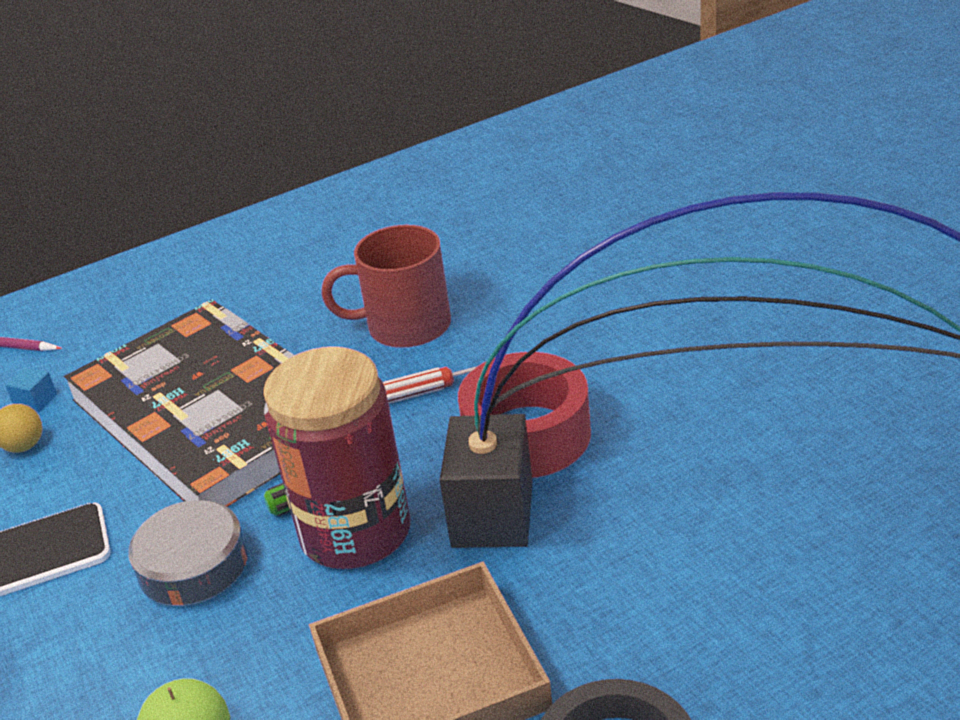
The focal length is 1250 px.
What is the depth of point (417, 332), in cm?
116.4
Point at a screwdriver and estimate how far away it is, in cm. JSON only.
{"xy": [421, 383], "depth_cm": 110.2}
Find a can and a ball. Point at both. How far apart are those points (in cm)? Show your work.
Can: pixel (188, 552), depth ≈ 93.3 cm
Ball: pixel (19, 428), depth ≈ 108.2 cm
Offset across the image ≈ 19.9 cm
Depth offset = 108.2 - 93.3 = 14.9 cm
Straight-line distance = √(offset across the image² + depth offset²) = √(19.9² + 14.9²) = 24.9 cm
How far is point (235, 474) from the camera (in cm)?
101.6
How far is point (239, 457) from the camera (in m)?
1.025
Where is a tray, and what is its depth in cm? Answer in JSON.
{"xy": [433, 655], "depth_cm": 87.1}
